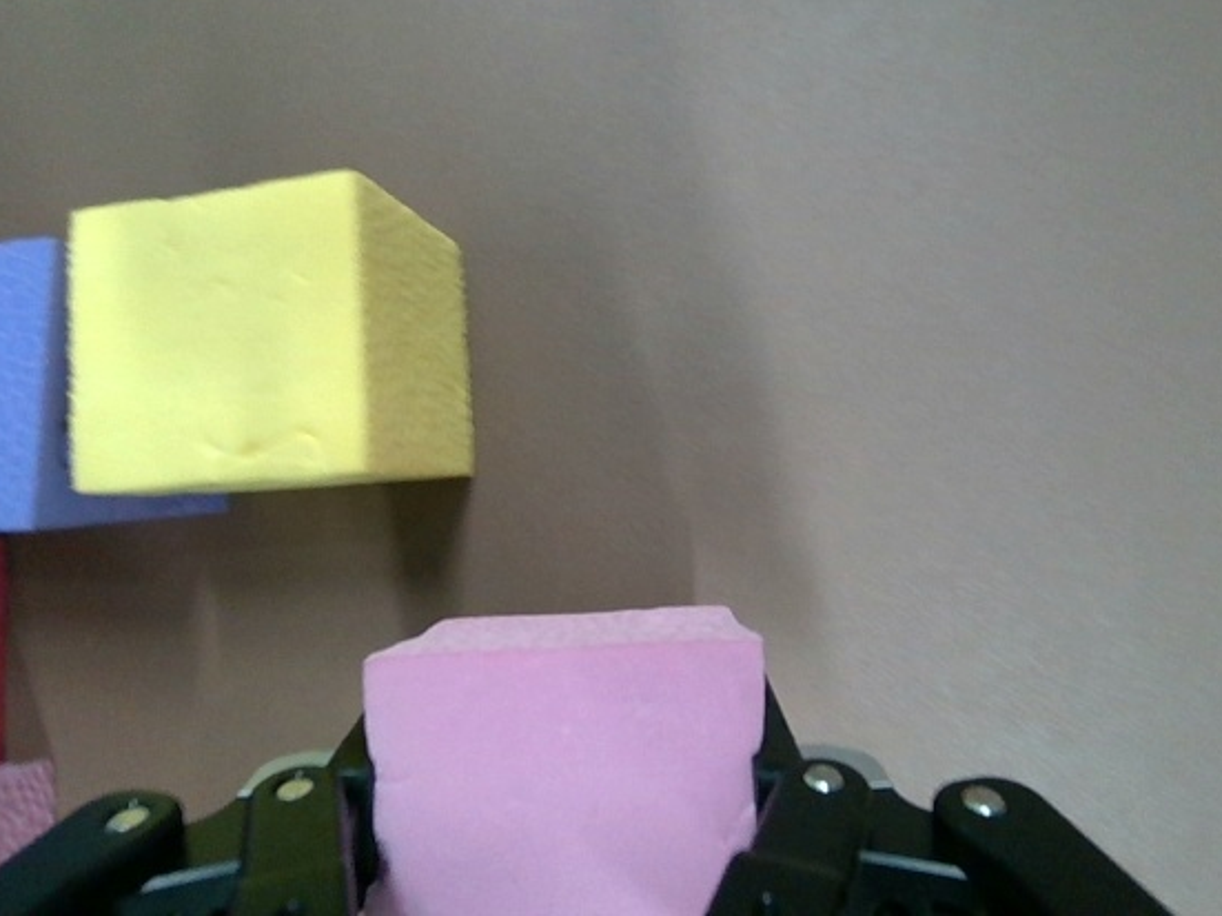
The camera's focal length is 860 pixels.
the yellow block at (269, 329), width 8.5 centimeters
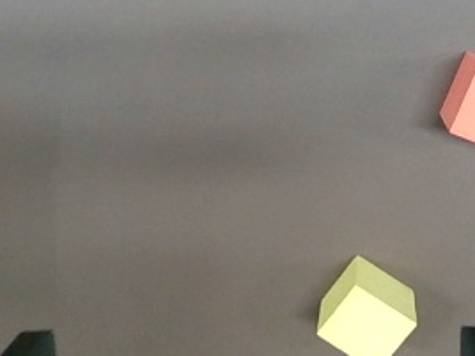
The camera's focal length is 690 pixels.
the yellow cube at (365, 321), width 7.6 centimeters
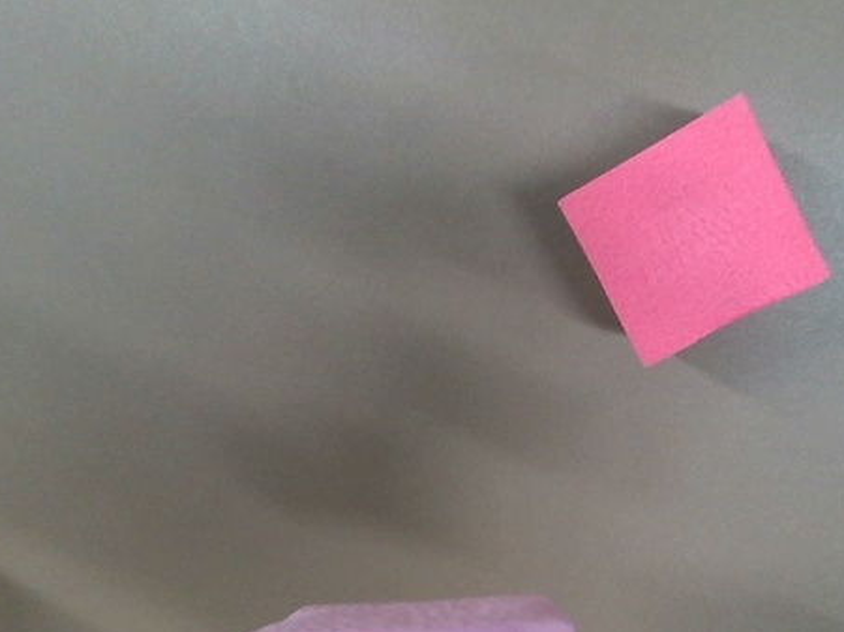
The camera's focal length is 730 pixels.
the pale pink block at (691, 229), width 5.8 centimeters
